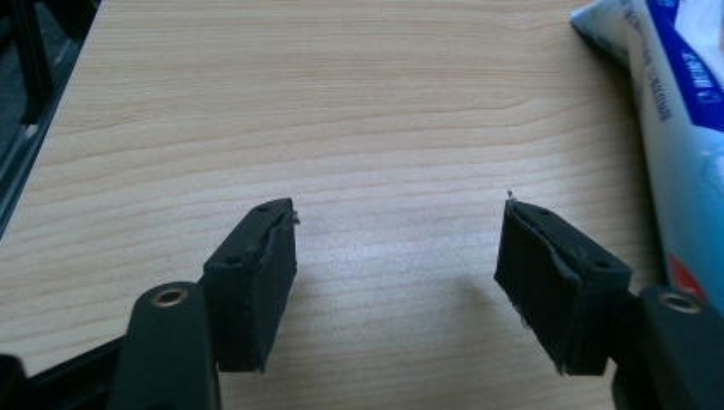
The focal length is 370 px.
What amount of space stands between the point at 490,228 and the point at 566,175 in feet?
0.128

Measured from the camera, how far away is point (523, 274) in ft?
0.280

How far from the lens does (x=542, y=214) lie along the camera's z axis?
0.289ft

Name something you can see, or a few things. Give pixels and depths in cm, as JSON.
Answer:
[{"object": "tube", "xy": [682, 128], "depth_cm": 10.4}]

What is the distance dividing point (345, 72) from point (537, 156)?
0.280ft

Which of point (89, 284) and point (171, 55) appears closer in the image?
point (89, 284)

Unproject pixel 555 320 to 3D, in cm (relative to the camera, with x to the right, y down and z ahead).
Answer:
(3.9, 2.3, 7.4)

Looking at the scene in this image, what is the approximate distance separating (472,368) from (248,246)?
0.071m

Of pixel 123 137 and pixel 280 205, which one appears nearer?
pixel 280 205

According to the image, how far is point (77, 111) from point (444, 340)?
0.159 meters

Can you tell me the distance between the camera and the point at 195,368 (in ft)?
0.165

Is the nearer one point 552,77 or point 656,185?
point 656,185

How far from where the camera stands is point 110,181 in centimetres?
12.8

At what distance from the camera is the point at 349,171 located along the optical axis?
0.133 meters

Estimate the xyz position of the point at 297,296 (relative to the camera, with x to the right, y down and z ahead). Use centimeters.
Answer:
(-1.9, 2.7, 11.1)

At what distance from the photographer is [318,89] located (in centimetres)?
15.4

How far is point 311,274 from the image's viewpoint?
11.4 centimetres

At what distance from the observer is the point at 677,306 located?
62 millimetres
